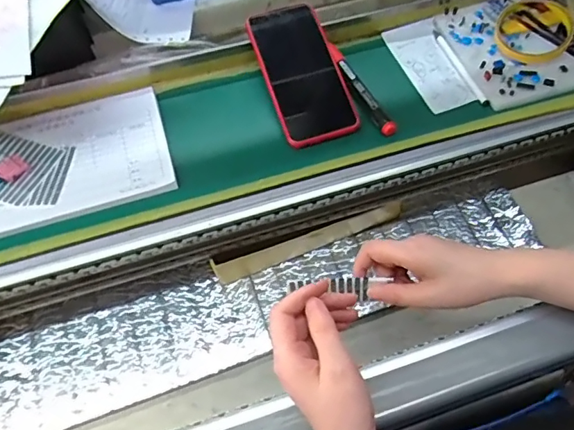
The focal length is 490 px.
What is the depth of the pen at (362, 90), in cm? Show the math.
Edges: (327, 45), (395, 133)
Actual size across the view ≈ 11.8 cm
Size in pixels = √((395 - 327)² + (133 - 45)²) = 111 px
Distance from the camera = focal length · actual size / size in pixels = 490 · 11.8 / 111 = 52.1 cm
